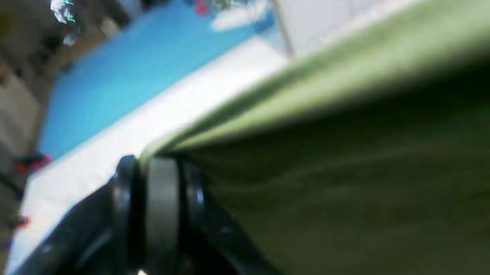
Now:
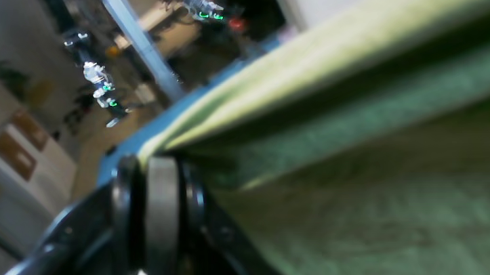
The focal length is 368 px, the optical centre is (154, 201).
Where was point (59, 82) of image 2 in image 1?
[22, 18]
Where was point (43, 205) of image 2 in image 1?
[1, 139]
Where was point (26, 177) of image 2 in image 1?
out of view
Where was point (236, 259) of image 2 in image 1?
on the gripper
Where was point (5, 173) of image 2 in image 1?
out of view
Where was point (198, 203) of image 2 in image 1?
on the gripper
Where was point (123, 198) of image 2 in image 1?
on the gripper
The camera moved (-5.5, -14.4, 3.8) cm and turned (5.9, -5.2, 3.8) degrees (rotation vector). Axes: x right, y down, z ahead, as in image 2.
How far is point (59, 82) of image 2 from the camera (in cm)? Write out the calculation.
Same point in image 1: (22, 18)
Lens distortion: small
Corrected for the turn = (22, 18) rotated by (-5.9, 5.2, -3.8) degrees = (54, 75)
Shift in y = 75 − 82 = -7 px, too small to triangulate
Estimated depth ≈ 419.7 cm
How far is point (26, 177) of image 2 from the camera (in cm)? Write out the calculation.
Same point in image 1: out of view, so can't triangulate
Estimated depth ≈ 342.3 cm
